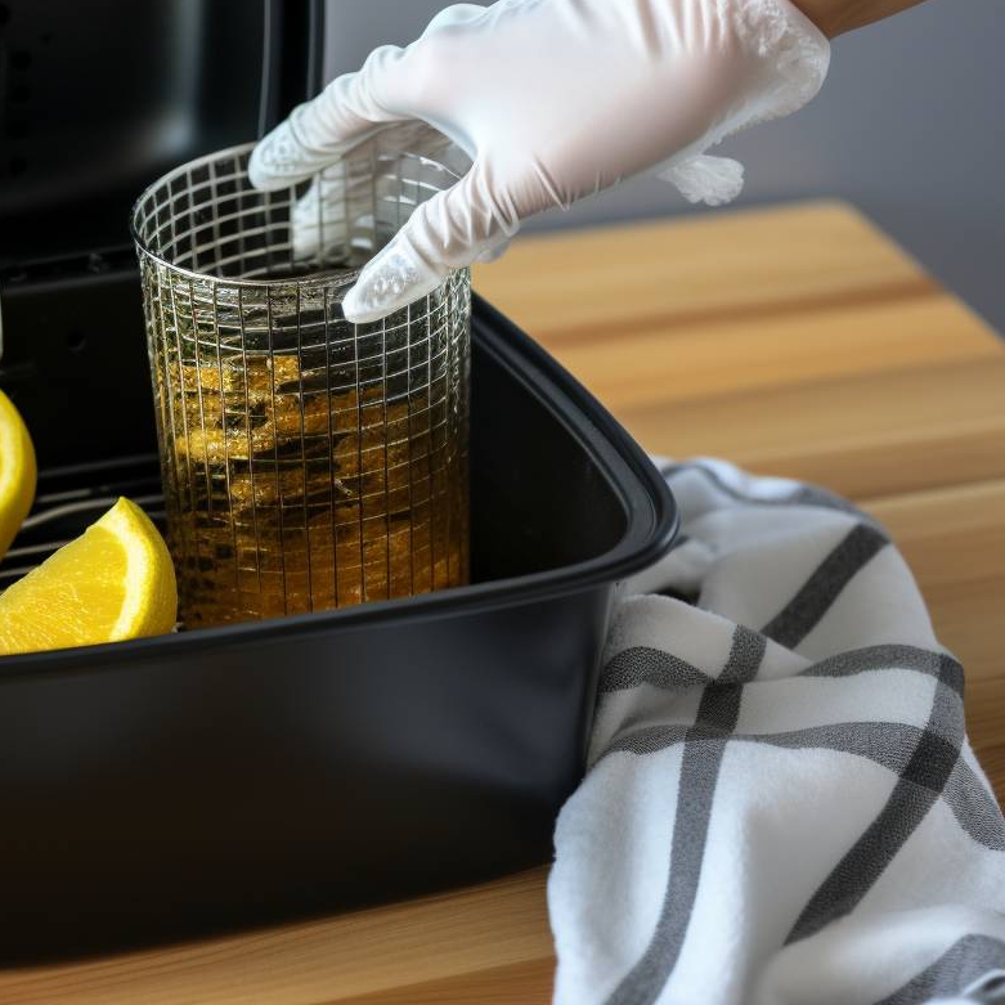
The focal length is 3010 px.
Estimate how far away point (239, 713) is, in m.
0.821
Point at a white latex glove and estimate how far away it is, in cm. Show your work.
Position in the image: (565, 97)
Edge pixels: (299, 206), (793, 7)
Apparent size = sqrt((793 - 299)^2 + (206 - 7)^2) = 533 px
Physical size: about 15.7 cm
Distance = focal length * physical size / apparent size = 3010 * 15.7 / 533 = 88.7 cm
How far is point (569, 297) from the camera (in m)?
1.259
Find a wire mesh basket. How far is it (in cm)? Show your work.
Position in the image: (300, 390)
Edge pixels: (247, 147), (333, 604)
Apparent size = sqrt((333 - 247)^2 + (604 - 147)^2) = 465 px
Physical size: about 14.4 cm
Distance = focal length * physical size / apparent size = 3010 * 14.4 / 465 = 93.2 cm
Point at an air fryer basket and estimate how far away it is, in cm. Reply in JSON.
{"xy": [116, 719], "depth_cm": 81.2}
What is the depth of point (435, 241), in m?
0.886
